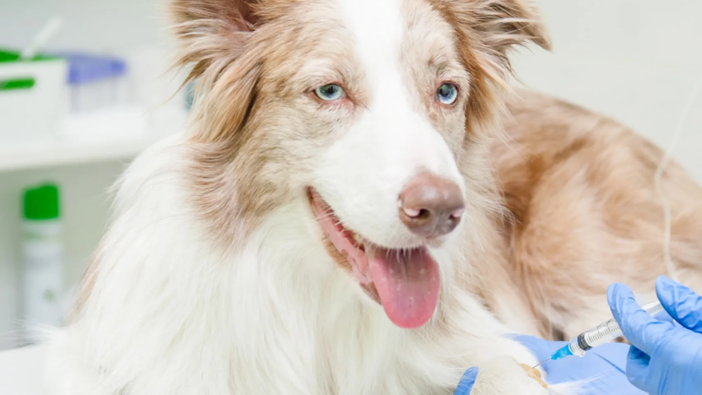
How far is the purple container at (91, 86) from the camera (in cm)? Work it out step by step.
Edges: (67, 82), (130, 82)
Real size ≈ 18.0 cm
Size in the image = 130 - 67 = 63 px
Focal length ≈ 870 px
Distance = focal length * real size / size in the image = 870 * 18.0 / 63 = 248.6 cm
